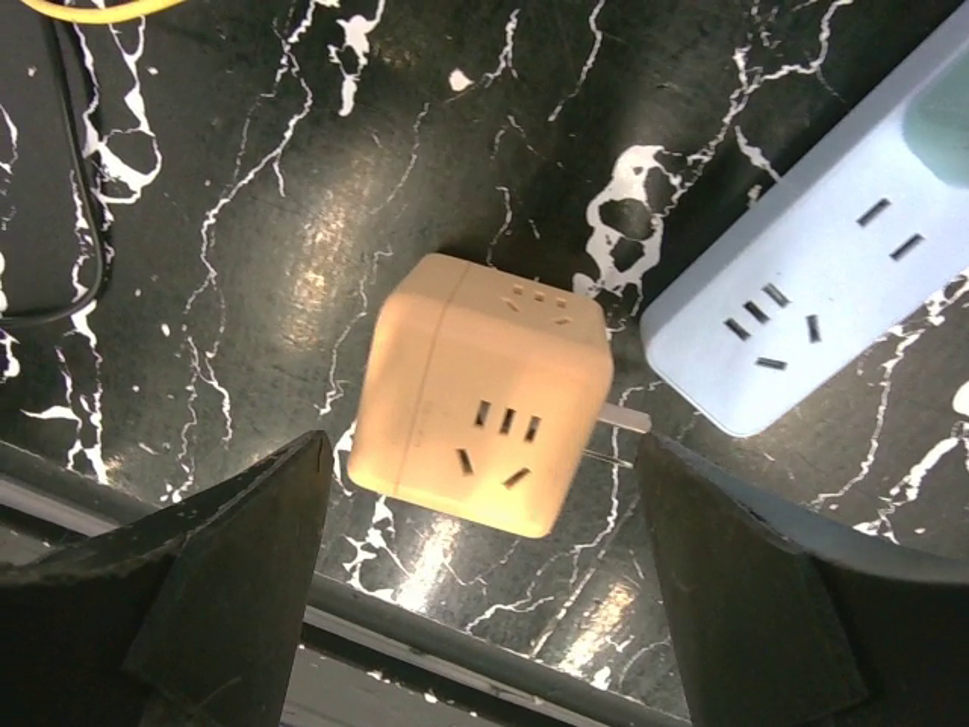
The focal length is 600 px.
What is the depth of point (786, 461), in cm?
20.2
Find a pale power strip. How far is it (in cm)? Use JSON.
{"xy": [859, 234], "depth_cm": 14.4}
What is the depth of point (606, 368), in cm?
14.0
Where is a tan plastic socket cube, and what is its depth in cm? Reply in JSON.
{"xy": [489, 370], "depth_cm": 13.8}
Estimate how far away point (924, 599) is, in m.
0.050
